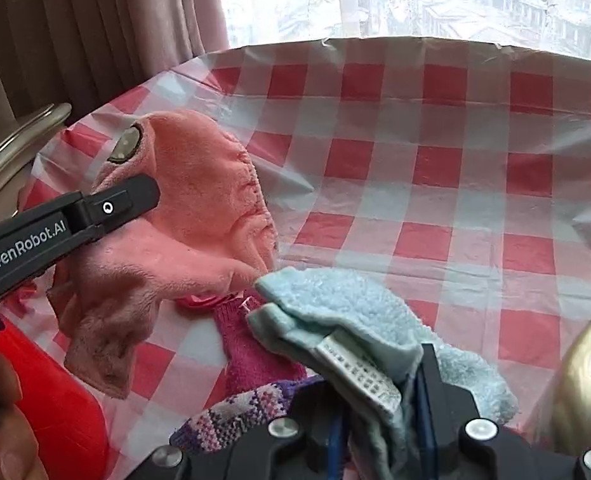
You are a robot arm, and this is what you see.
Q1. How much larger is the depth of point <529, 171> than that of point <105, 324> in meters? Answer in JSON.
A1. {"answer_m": 0.244}

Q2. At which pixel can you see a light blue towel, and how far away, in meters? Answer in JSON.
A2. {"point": [353, 333], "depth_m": 0.091}

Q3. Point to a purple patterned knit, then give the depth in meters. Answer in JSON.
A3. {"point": [239, 414], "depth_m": 0.251}

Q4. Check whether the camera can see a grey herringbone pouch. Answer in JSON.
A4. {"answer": false}

